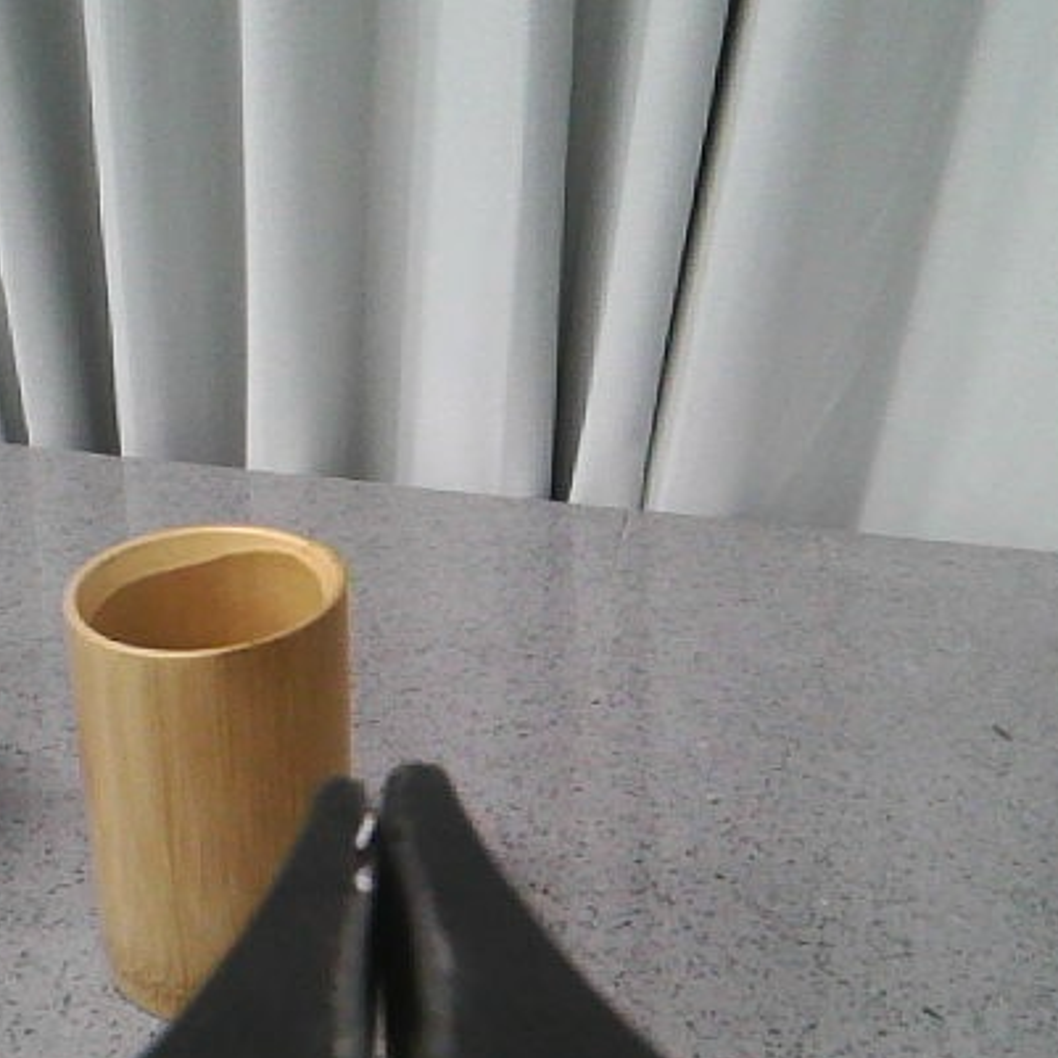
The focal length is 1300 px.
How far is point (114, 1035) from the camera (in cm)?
38.6
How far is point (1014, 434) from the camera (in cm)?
68.5
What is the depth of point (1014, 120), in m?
0.633
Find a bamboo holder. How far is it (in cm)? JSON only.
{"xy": [207, 605], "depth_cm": 41.2}
